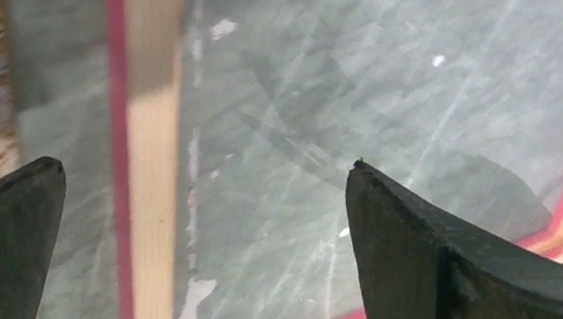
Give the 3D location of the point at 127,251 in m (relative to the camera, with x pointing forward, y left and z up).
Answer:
(0.212, 0.059, -0.035)

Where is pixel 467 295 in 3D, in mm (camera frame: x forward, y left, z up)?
(81, -25, -18)

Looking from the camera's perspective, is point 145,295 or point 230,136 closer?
point 230,136

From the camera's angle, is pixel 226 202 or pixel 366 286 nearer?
pixel 366 286

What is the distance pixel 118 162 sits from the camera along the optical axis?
186 millimetres

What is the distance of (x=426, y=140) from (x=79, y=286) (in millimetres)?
172

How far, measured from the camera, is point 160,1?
161mm

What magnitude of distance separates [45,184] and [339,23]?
12.2 cm

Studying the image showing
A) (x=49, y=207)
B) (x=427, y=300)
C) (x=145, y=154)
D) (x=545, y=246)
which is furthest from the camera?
(x=545, y=246)

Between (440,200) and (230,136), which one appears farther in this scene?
(440,200)

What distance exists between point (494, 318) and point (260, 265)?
0.644ft

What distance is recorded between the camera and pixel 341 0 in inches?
7.84

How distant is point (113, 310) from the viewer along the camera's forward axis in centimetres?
22.8

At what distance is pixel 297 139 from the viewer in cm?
22.9

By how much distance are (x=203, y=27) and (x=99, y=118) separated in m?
0.044

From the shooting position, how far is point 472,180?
0.328 metres

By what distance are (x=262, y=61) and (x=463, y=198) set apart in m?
0.185

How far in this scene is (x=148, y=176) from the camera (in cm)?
19.7

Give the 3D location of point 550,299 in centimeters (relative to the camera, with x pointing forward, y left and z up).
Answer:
(6.6, -2.9, -1.5)

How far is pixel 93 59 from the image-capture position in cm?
15.9

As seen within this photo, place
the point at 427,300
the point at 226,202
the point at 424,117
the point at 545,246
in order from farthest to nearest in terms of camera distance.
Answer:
1. the point at 545,246
2. the point at 424,117
3. the point at 226,202
4. the point at 427,300

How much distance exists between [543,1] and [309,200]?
0.144 meters

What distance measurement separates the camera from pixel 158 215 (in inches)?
8.28
